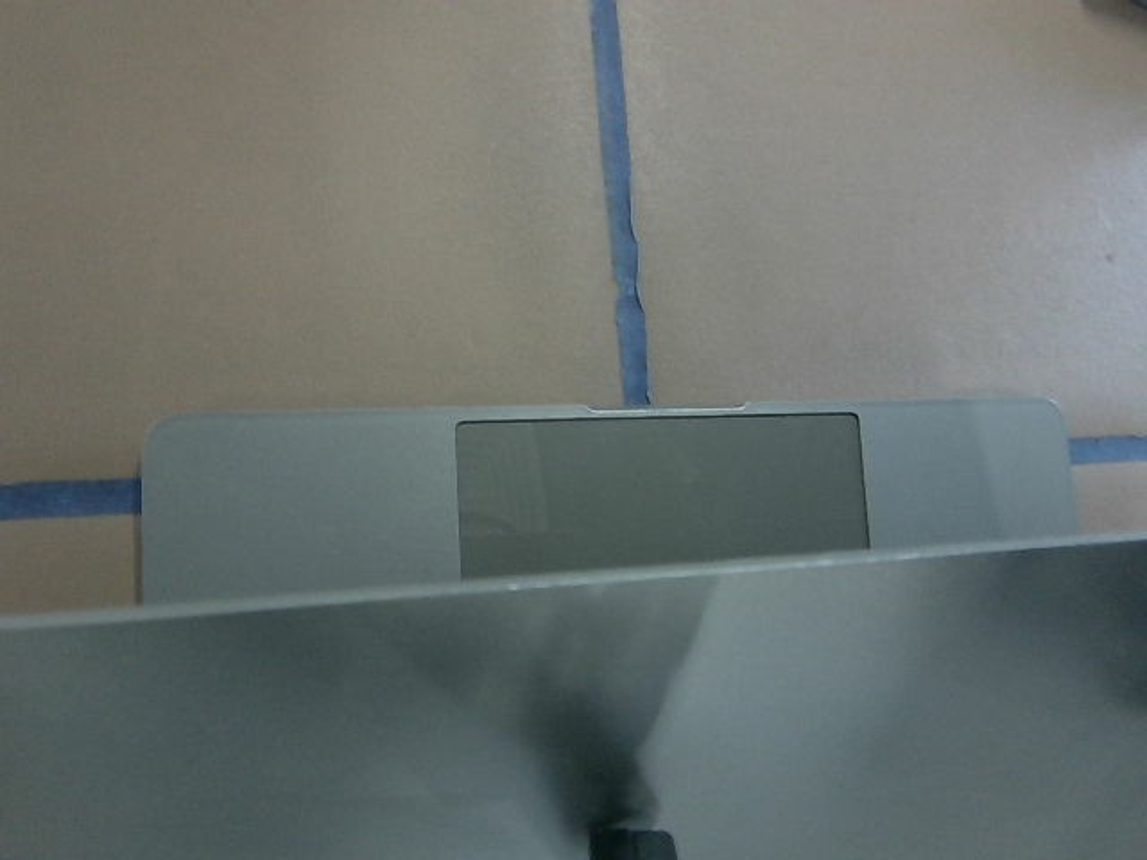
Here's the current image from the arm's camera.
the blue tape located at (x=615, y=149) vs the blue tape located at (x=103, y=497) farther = blue tape located at (x=615, y=149)
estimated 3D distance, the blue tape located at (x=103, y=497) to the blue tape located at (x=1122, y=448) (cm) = 35.2
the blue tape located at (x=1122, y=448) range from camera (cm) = 31.9
